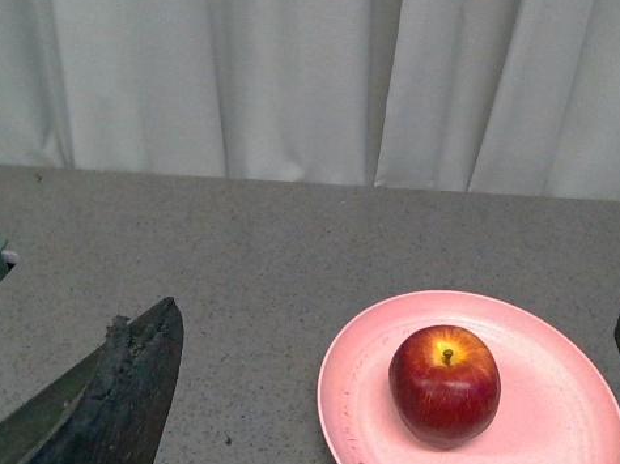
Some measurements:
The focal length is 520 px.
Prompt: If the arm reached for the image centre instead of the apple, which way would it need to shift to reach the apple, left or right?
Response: right

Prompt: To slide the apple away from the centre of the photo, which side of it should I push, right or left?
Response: left

